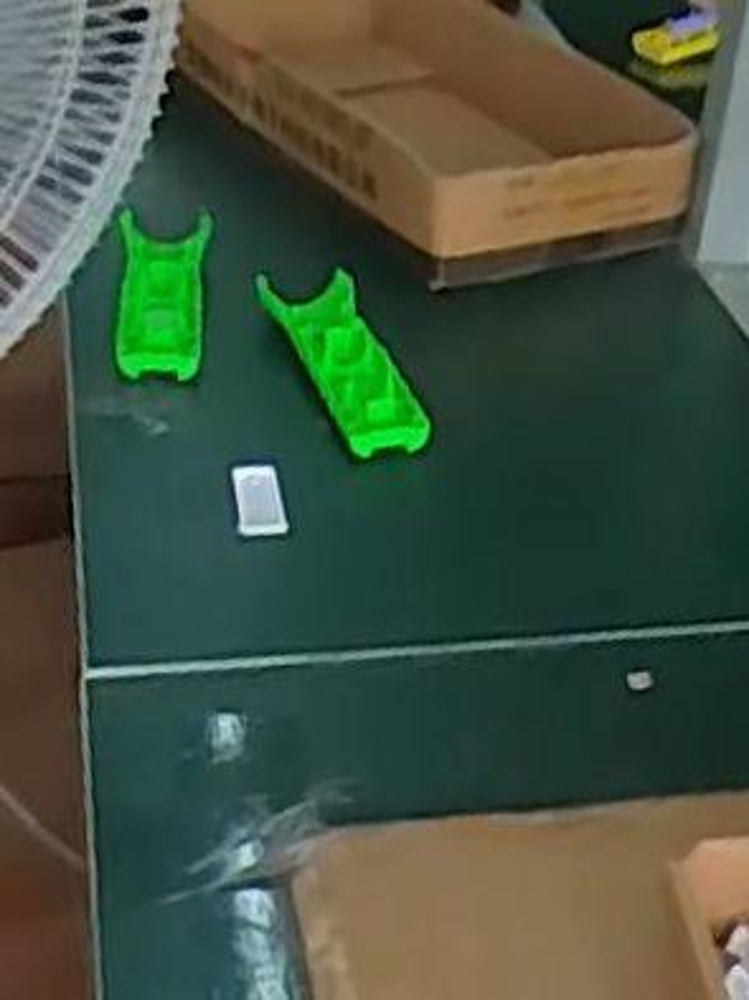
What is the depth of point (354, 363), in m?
0.86
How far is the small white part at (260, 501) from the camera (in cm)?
77.5
